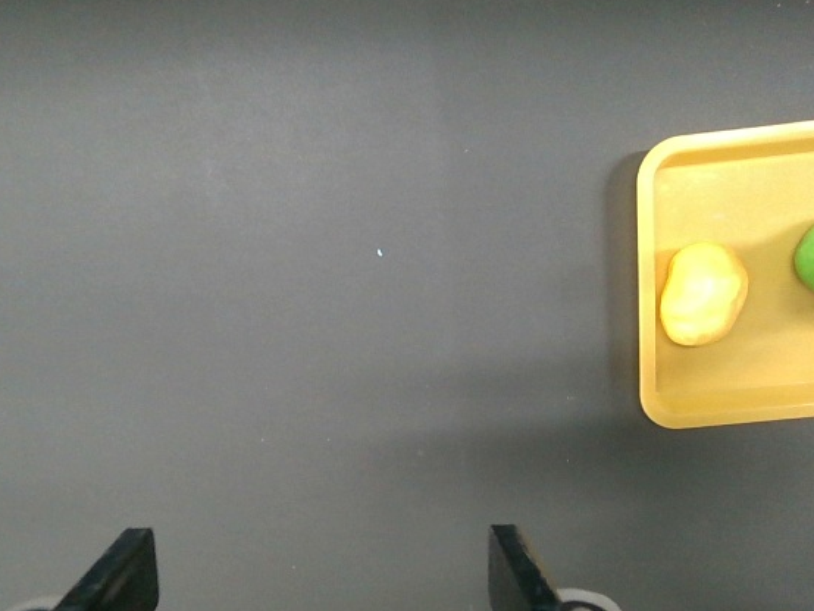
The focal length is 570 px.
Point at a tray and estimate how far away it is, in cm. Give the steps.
Position in the image: (745, 188)
Edges: (731, 131), (731, 422)
Span in the image = 422 - 131 = 291 px
Actual span: about 26.1 cm
Distance from the camera = focal length * actual span / span in the image = 570 * 26.1 / 291 = 51.1 cm
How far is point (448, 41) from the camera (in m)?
0.501
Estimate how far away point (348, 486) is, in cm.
58.5
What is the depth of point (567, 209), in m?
0.524
